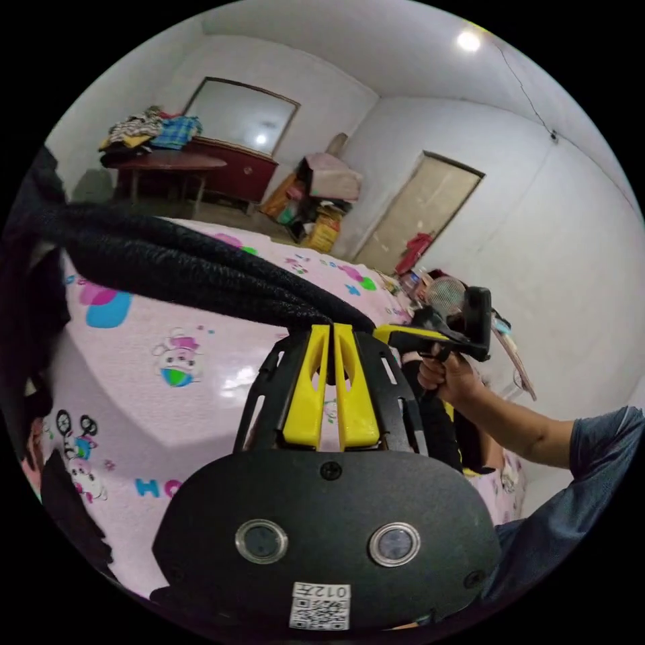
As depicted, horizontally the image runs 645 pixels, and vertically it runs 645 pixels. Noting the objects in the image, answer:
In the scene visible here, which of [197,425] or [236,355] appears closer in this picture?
[197,425]

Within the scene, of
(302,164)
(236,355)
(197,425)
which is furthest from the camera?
(302,164)

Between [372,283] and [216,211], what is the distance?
295.6 centimetres

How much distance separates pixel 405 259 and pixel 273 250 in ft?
5.730

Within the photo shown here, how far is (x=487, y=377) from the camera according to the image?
4.596ft

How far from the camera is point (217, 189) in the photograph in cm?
232.0

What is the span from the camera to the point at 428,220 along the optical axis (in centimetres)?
184.8

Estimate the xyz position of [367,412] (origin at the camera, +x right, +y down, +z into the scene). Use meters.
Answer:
(0.017, 0.033, 0.070)

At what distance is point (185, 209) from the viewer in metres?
2.056

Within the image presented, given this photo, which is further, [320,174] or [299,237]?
[299,237]

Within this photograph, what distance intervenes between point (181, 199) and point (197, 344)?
134.40 inches

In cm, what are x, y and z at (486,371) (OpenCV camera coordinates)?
(156.1, 41.3, 141.1)

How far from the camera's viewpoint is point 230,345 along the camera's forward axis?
1.520 ft

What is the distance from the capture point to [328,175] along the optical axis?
7.036 ft

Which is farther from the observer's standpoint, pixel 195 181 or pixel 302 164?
pixel 302 164

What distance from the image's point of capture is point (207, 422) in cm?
32.7

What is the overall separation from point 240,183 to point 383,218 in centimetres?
239.7

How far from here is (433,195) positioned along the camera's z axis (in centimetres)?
174.9

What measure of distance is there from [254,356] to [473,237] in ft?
7.108

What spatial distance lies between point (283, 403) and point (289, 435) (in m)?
0.014

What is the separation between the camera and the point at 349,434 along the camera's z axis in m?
0.063

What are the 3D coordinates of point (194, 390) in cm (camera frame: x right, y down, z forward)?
(-29.2, 13.7, 35.0)

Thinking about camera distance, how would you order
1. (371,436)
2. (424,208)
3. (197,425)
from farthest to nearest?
1. (424,208)
2. (197,425)
3. (371,436)
